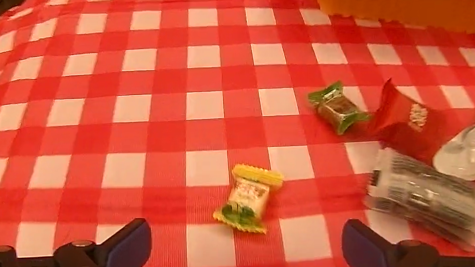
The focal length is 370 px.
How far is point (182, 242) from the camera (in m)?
0.21
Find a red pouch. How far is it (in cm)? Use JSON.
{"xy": [401, 123], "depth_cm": 24.1}
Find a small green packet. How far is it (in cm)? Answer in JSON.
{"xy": [332, 105], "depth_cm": 26.3}
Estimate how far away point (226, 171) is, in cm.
24.0
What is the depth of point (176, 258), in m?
0.20
